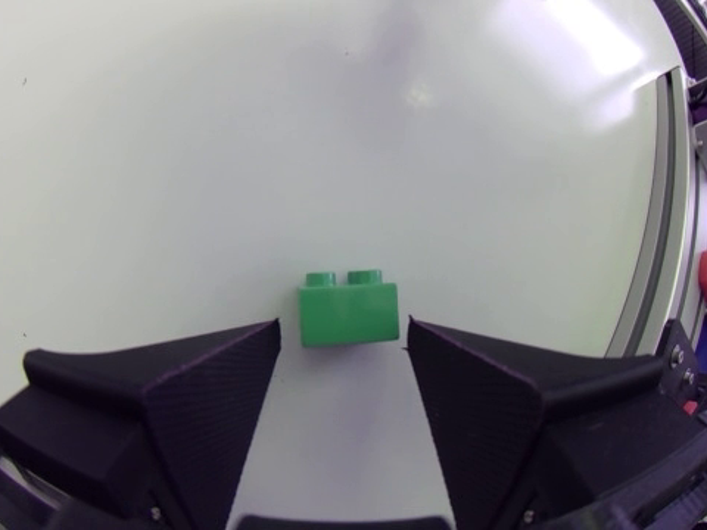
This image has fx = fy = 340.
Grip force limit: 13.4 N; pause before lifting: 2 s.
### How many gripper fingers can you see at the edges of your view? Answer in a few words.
Two gripper fingers.

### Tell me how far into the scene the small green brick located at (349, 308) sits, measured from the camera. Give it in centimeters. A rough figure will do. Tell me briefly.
The small green brick located at (349, 308) sits 10 cm from the camera.

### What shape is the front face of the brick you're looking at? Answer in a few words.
Roughly rectangular.

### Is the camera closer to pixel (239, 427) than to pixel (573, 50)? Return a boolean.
true

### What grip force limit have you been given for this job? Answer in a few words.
13.4 N.

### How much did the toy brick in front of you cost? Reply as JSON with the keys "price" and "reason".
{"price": null, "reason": "I can't tell the price from the photo."}

